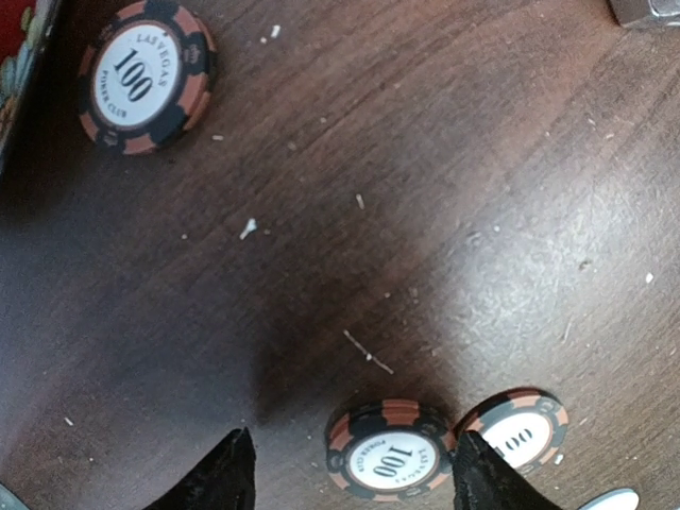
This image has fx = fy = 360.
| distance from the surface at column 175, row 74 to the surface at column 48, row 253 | 7 cm |
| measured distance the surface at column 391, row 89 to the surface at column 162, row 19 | 6 cm |
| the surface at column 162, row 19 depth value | 6 cm |
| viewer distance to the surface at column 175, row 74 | 7 cm |
